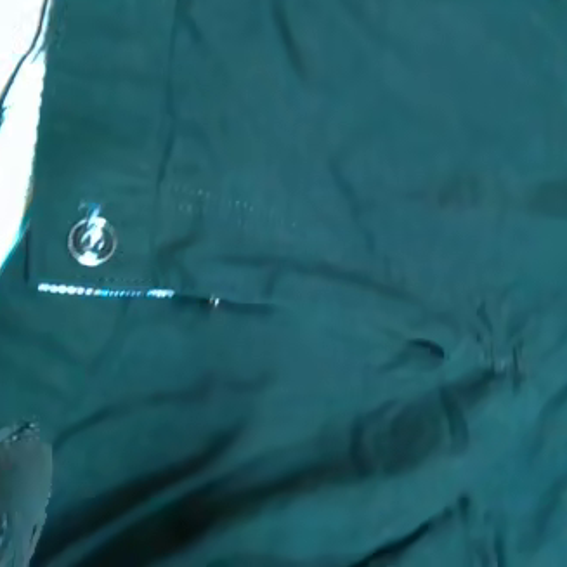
I wonder which is closer to the gripper fingertips, the silver button at (89, 241) or the cloth at (422, 203).

The silver button.

